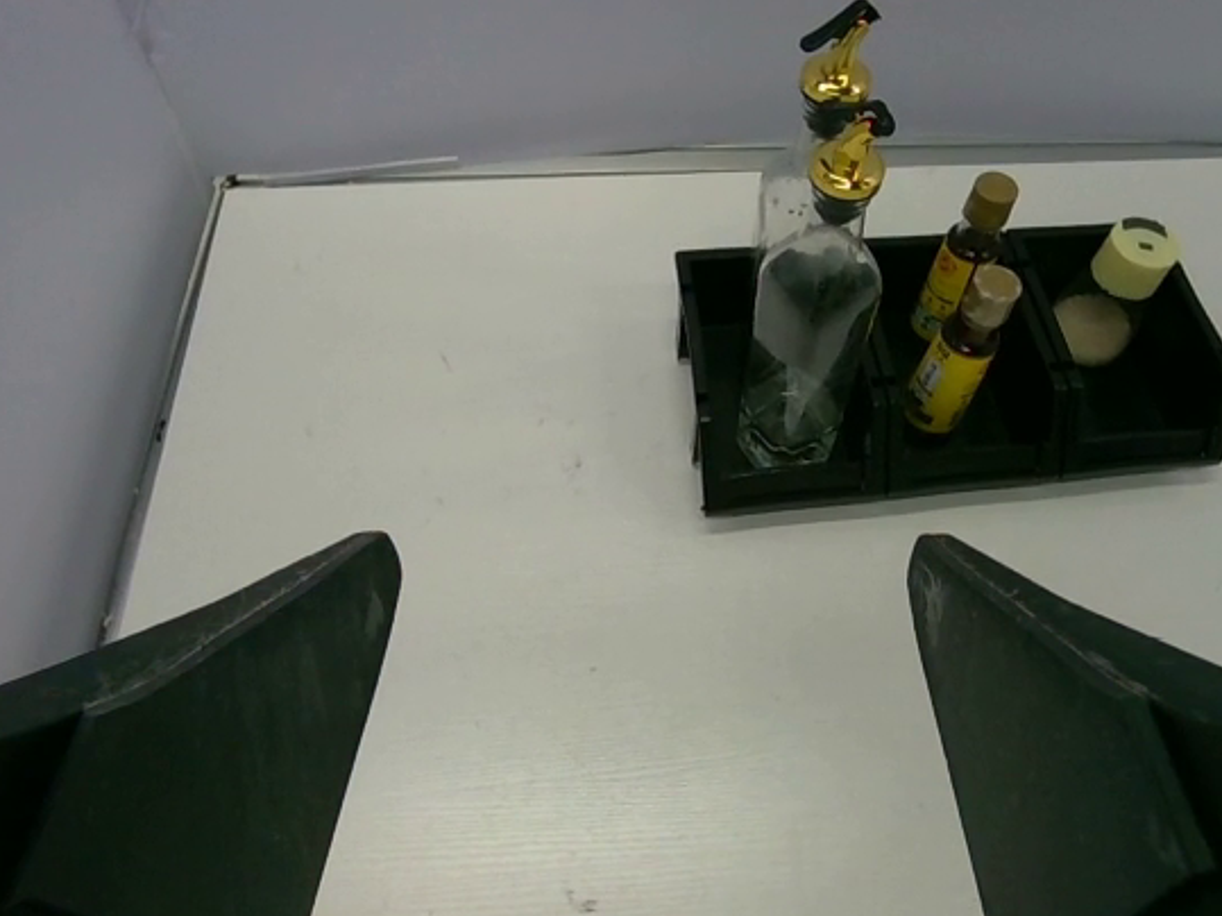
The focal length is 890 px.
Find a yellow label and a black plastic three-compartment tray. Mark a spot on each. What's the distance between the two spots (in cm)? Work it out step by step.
Yellow label: pixel (946, 382), depth ≈ 57.4 cm
Black plastic three-compartment tray: pixel (1046, 420), depth ≈ 58.5 cm
Offset in the image plane ≈ 7.4 cm
Depth offset = 58.5 - 57.4 = 1.1 cm
Total distance = √(offset in the image plane² + depth offset²) = √(7.4² + 1.1²) = 7.5 cm
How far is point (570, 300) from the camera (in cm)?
69.3
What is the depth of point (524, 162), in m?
0.783
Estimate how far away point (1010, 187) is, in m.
0.556
